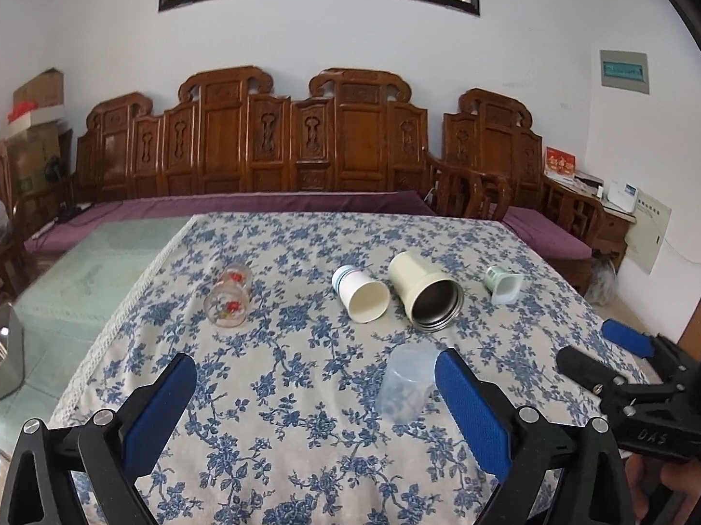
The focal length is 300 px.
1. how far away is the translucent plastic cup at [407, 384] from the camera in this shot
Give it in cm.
26.0
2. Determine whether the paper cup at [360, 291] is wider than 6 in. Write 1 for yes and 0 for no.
0
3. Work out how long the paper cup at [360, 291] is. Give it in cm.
9.7
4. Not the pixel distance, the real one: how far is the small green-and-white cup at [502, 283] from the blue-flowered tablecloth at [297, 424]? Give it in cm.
43.1
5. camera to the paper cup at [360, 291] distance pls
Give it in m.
0.426
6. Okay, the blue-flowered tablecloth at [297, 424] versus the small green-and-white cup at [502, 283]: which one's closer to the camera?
blue-flowered tablecloth
